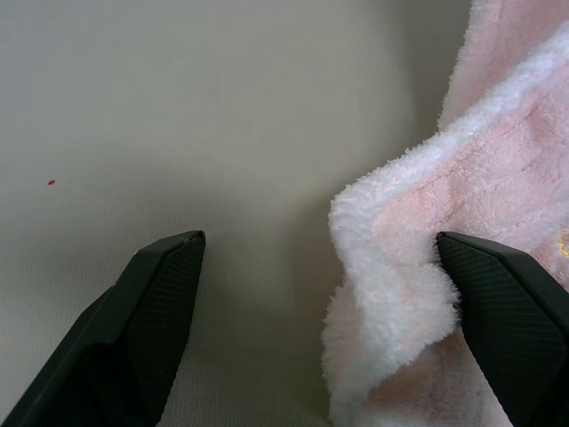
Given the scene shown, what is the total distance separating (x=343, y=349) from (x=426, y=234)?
0.128 feet

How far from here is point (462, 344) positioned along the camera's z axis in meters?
0.09

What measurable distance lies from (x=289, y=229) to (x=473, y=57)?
7.5 cm

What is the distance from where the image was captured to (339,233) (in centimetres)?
7.9

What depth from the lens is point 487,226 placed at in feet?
0.31

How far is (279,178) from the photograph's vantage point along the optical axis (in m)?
0.12

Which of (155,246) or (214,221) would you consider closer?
(155,246)

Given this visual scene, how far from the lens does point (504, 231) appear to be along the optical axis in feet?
0.31

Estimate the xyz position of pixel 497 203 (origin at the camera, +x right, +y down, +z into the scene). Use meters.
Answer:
(0.057, -0.003, 0.095)

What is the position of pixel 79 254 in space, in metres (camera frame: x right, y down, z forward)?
(-0.059, 0.012, 0.099)

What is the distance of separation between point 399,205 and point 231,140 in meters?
0.06

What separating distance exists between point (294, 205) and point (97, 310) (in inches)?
2.53

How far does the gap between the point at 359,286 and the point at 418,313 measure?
0.050ft

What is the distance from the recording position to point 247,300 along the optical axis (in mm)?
96

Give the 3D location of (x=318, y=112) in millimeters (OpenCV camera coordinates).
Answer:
(12, -38, 132)

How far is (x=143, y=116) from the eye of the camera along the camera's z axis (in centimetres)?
12.4

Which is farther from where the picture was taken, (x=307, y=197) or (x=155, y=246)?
(x=307, y=197)

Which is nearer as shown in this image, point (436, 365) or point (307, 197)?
point (436, 365)

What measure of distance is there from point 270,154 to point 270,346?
0.204 feet

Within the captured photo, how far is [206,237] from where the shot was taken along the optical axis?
0.10 metres

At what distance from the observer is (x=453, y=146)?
8.8 cm
